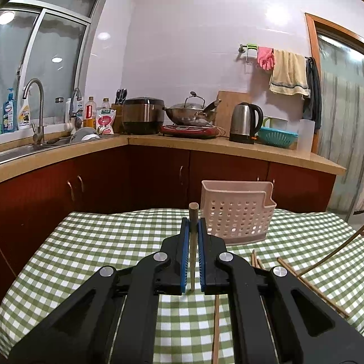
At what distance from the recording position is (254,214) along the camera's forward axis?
370mm

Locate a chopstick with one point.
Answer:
(193,238)

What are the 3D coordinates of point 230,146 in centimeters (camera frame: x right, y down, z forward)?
(21.4, -15.5, 72.4)

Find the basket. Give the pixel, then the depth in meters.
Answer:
[237,215], 0.367 meters

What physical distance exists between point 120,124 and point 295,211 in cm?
120.6

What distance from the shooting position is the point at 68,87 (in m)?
1.06

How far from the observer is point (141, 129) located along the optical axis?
0.99 m

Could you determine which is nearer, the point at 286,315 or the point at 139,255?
the point at 286,315

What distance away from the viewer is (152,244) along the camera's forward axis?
390 mm

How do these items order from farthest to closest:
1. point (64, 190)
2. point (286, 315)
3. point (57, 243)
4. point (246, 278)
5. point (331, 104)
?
point (331, 104) > point (64, 190) > point (57, 243) > point (246, 278) > point (286, 315)

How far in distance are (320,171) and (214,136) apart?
2.121 ft

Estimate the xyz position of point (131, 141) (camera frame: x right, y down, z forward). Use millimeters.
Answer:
(-271, -214, 884)

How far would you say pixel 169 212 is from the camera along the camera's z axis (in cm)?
54.6

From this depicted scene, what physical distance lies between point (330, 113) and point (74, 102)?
2.13 m

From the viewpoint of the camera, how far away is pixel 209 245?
8.8 centimetres

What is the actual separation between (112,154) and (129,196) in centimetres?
29.5

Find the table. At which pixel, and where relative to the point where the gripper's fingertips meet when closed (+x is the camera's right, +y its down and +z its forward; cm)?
(96, 252), offset (-20.8, 12.6, 20.7)

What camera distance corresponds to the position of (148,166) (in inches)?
35.52

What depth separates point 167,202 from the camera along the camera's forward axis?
3.045 ft

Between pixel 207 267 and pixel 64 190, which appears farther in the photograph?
pixel 64 190
